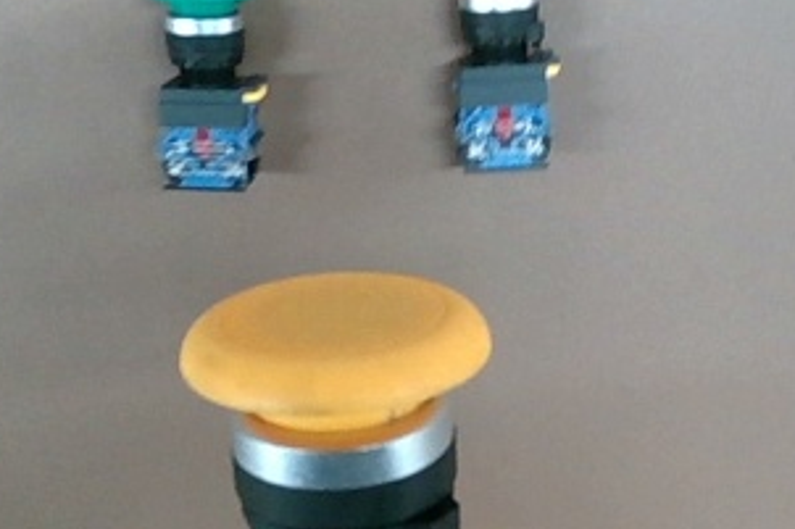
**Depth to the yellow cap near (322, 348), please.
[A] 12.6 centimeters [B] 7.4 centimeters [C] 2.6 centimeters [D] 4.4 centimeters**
A

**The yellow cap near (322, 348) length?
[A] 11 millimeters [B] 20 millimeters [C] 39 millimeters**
C

